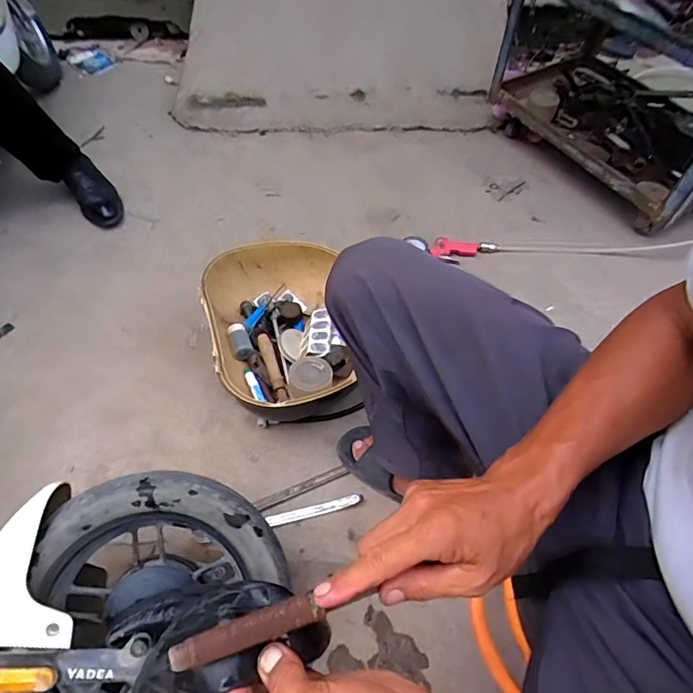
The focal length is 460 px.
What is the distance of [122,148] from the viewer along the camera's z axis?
1371mm

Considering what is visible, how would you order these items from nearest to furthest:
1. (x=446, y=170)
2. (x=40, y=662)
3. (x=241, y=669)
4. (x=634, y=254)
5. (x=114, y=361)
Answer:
(x=241, y=669)
(x=40, y=662)
(x=114, y=361)
(x=634, y=254)
(x=446, y=170)

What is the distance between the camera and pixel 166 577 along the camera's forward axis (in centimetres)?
60.9

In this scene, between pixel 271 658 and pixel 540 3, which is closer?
pixel 271 658

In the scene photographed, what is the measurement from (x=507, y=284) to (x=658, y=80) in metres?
1.092

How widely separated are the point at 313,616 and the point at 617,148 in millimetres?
1298

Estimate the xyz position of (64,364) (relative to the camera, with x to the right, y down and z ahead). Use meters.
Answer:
(-0.599, 0.039, 0.979)

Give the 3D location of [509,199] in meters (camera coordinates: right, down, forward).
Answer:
(0.453, -0.407, 1.279)

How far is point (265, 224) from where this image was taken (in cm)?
122.1

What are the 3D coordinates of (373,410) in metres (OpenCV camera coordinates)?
(0.041, 0.098, 0.701)

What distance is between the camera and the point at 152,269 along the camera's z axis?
1119mm

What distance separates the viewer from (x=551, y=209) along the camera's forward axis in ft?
4.024

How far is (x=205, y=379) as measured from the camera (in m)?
0.967

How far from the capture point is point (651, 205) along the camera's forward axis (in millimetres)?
1100

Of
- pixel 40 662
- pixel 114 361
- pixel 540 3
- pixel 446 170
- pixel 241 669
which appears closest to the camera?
pixel 241 669

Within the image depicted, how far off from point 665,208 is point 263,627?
118.0 centimetres

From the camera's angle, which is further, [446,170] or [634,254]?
[446,170]

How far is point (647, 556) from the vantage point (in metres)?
0.376

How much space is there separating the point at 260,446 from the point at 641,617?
0.649m

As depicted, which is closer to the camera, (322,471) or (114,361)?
(322,471)

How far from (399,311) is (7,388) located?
0.888m

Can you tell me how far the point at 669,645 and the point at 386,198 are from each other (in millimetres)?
1127

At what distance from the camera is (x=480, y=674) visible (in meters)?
0.676
